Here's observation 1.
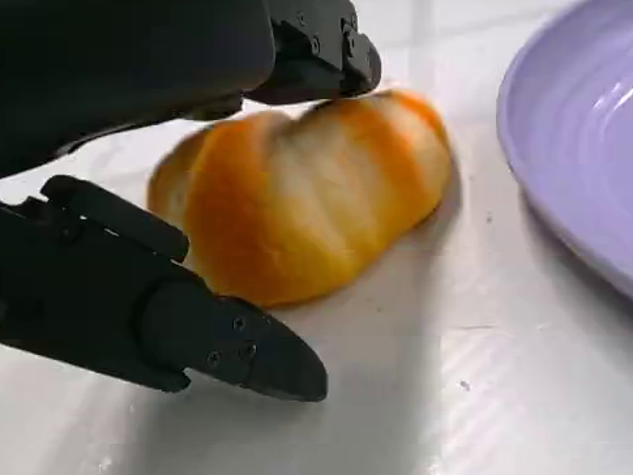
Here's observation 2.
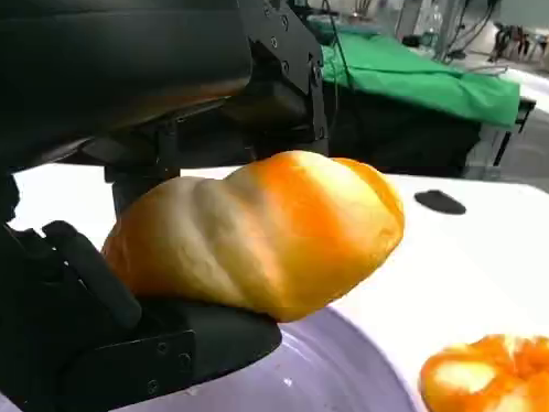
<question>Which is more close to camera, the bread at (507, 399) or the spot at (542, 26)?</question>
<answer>The bread at (507, 399).</answer>
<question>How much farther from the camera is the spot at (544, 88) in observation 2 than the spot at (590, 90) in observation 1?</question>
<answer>102cm.</answer>
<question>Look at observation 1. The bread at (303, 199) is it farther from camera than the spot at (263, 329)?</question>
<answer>Yes.</answer>
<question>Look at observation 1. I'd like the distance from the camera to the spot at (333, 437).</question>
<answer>Approx. 13cm.</answer>
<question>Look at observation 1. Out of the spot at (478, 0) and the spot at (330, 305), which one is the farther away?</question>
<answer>The spot at (478, 0).</answer>
